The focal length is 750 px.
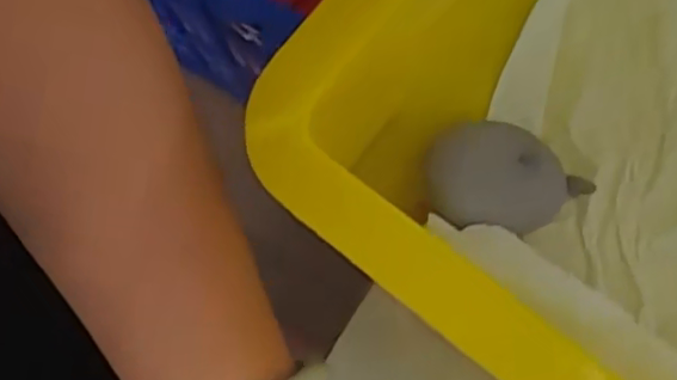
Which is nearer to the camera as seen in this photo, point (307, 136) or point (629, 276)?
point (307, 136)

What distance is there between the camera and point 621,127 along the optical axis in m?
0.276

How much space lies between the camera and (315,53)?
0.652 feet

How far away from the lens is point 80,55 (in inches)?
8.93

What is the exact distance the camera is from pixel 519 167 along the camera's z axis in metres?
0.252

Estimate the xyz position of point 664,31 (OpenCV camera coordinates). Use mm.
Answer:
(123, -60, 285)

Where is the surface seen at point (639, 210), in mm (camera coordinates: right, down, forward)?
(109, 8, 272)

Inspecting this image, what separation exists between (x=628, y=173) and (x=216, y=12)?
74.3 cm

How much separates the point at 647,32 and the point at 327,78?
0.150 meters

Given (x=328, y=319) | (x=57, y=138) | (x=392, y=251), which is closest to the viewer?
(x=392, y=251)

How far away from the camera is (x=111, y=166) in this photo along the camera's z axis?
0.233m

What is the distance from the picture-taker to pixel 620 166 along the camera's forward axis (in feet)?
0.897

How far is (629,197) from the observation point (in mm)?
272

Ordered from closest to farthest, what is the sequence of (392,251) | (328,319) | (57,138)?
(392,251) < (57,138) < (328,319)

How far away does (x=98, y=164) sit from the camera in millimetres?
232

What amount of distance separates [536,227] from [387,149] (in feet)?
0.204

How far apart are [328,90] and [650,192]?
0.140 meters

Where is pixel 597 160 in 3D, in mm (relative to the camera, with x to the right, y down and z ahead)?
(94, -11, 273)

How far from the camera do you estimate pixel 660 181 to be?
27.4 centimetres

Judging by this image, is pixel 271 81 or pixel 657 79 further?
pixel 657 79

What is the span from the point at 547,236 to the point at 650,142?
0.052m

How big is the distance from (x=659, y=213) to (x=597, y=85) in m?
0.052

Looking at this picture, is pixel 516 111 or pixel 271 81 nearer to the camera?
pixel 271 81
